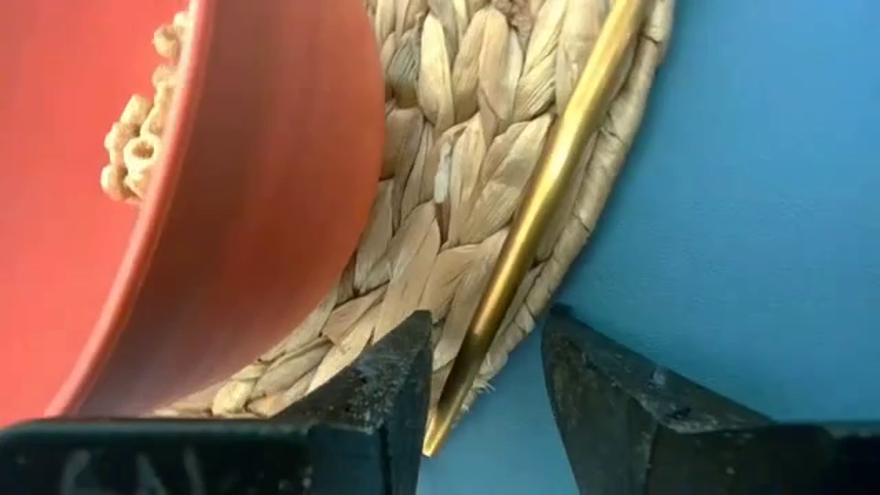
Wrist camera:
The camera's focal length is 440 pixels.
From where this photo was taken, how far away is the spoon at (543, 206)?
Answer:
0.081 meters.
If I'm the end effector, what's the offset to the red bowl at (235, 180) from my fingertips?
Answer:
Left: 0.035 meters; up: 0.045 meters; back: 0.045 meters.
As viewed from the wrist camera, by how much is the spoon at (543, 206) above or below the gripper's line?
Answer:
Up: 0.035 meters.
